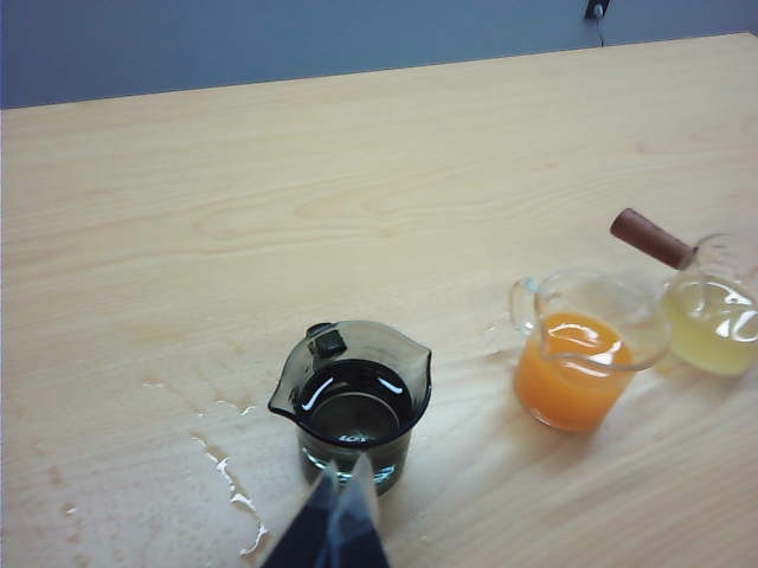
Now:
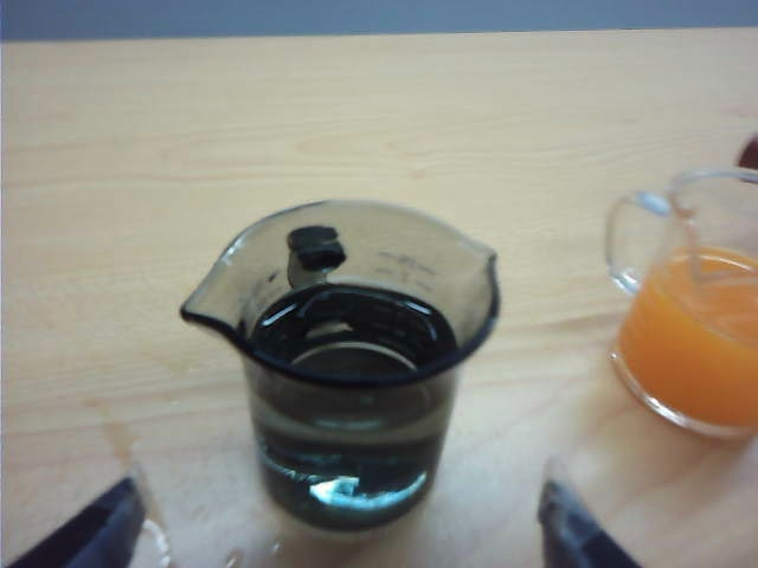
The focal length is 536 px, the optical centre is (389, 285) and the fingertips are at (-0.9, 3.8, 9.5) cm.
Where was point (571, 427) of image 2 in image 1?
[484, 429]
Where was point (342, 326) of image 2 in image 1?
[345, 385]
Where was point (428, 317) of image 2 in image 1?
[396, 382]
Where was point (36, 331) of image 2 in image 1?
[145, 389]
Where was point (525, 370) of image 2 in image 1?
[459, 393]
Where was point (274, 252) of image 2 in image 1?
[307, 357]
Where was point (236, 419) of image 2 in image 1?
[284, 440]
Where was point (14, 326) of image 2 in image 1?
[129, 386]
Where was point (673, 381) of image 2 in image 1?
[541, 402]
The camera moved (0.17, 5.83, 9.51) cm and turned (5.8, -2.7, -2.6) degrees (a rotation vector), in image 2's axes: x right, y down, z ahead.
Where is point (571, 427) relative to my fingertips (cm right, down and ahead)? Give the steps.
Same point in image 1: (484, 429)
Lens distortion: small
Corrected for the turn = (484, 429) rotated by (-5.8, 2.7, 2.6) degrees = (506, 496)
Shift in y = 496 - 427 = 69 px
Pixels from centre = 496 - 285 = 211 px
Depth = (focal length * move down - pixels from centre * move ahead) / shift = (536 * 5.83 - 211 * 9.51) / 69 = (3124.88 - 2006.61) / 69 = 1118.27 / 69 = 16.2 cm
Right of the camera = (x - centre x) * depth / focal length = (571 - 389) * 16.2 / 536 = 5.5 cm
Down from the camera = (y - centre y) * depth / focal length = (427 - 285) * 16.2 / 536 = 4.3 cm
From the fingertips = (right, down, depth) - fingertips = (5.5, 4.3, 16.2) - (-0.9, 3.8, 9.5) = (6.4, 0.5, 6.7) cm
Between the fingers? no
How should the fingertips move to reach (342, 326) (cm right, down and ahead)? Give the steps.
Same point in image 1: (345, 385)
Lens distortion: small
Corrected for the turn = (345, 385) rotated by (-5.8, 2.7, 2.6) degrees = (364, 440)
Shift in y = 440 - 326 = 114 px
Pixels from centre = 440 - 285 = 155 px
Depth = (focal length * move down - pixels from centre * move ahead) / shift = (536 * 5.83 - 155 * 9.51) / 114 = (3124.88 - 1474.05) / 114 = 1650.83 / 114 = 14.5 cm
Right of the camera = (x - centre x) * depth / focal length = (342 - 389) * 14.5 / 536 = -1.3 cm
Down from the camera = (y - centre y) * depth / focal length = (326 - 285) * 14.5 / 536 = 1.1 cm
From the fingertips = (right, down, depth) - fingertips = (-1.3, 1.1, 14.5) - (-0.9, 3.8, 9.5) = (-0.4, -2.7, 5.0) cm
Between the fingers? no
